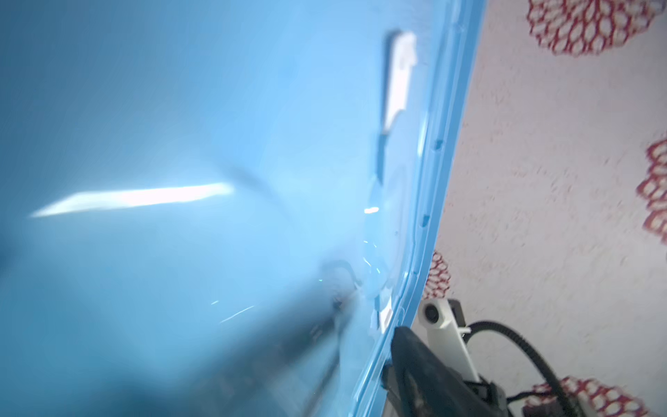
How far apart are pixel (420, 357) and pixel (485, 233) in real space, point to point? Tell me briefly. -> approx 563 mm
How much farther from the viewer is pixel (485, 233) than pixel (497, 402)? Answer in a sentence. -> I'd say 309 mm.
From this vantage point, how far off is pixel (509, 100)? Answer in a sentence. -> It's about 455 mm away.
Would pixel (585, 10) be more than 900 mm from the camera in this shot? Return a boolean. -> false
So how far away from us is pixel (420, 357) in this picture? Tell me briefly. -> About 75 mm from the camera.
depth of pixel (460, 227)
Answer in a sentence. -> It's 535 mm away.
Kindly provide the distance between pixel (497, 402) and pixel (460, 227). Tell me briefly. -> 389 mm or so.
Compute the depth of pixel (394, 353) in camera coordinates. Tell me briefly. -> 90 mm or so.
